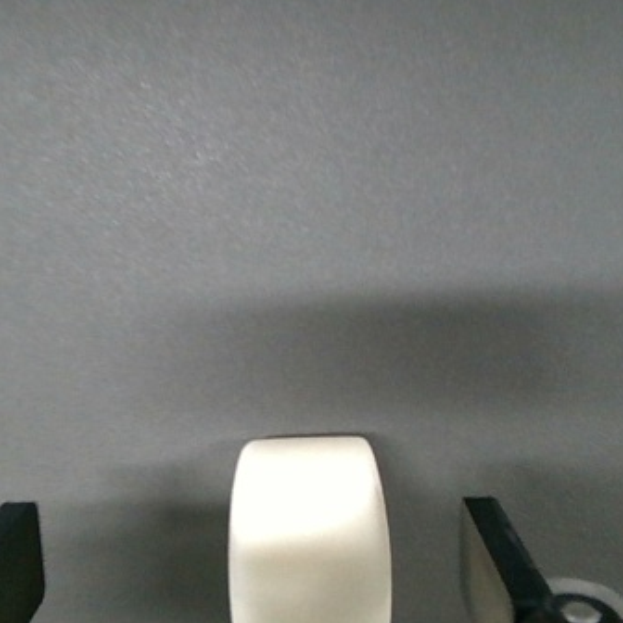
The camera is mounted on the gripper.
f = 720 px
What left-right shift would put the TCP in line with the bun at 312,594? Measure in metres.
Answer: Right: 0.013m.
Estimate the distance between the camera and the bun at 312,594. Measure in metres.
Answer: About 0.154m.
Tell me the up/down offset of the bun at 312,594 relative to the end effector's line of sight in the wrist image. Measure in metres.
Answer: Down: 0.005m.
